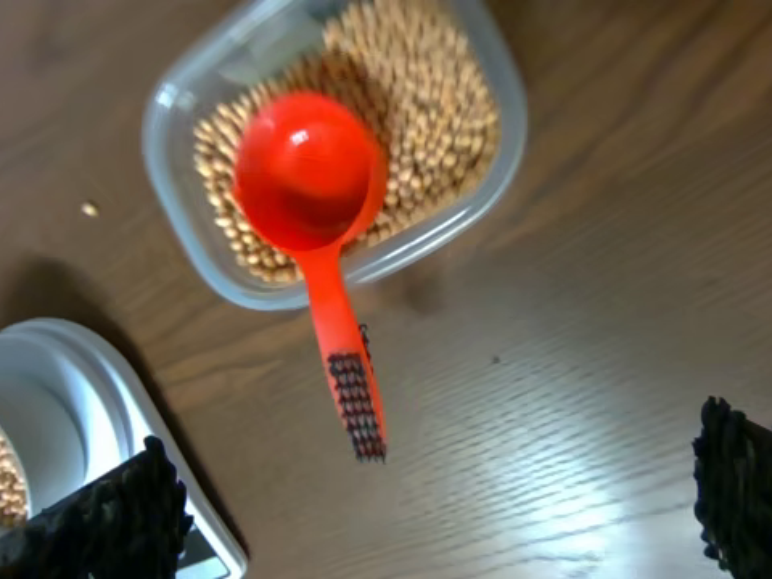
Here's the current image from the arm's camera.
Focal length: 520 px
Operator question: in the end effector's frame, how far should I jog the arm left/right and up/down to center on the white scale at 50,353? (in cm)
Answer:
left: 22.9, down: 9.8
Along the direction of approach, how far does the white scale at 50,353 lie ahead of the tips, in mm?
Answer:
200
